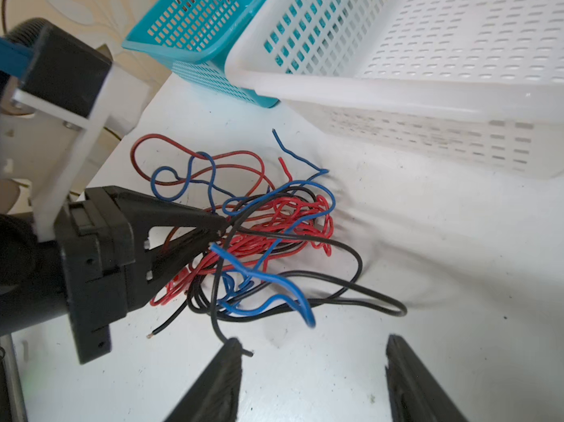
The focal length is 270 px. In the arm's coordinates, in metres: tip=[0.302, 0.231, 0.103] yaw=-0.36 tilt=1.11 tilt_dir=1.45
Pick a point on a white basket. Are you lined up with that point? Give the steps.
White basket: at (496, 65)
Spot straight below the gripper: (377, 368)
Offset right in the image ~ 0.130 m
Offset up in the image ~ 0.195 m
Image right, in the arm's axes = (cos(yaw), sin(yaw)) = (cos(-0.36), sin(-0.36)) = (0.936, -0.352)
Image up, in the arm's axes = (-sin(yaw), cos(yaw)) = (0.352, 0.936)
Move = offset right * image right + offset up * image up = 0.130 * (0.936, -0.352) + 0.195 * (0.352, 0.936) = (0.190, 0.137) m
New position = tip + move = (0.302, 0.231) + (0.190, 0.137) = (0.492, 0.368) m
Length of the move = sqrt(0.190**2 + 0.137**2) = 0.234 m
Lined up (within 0.02 m)? 0.234 >= 0.02, so no
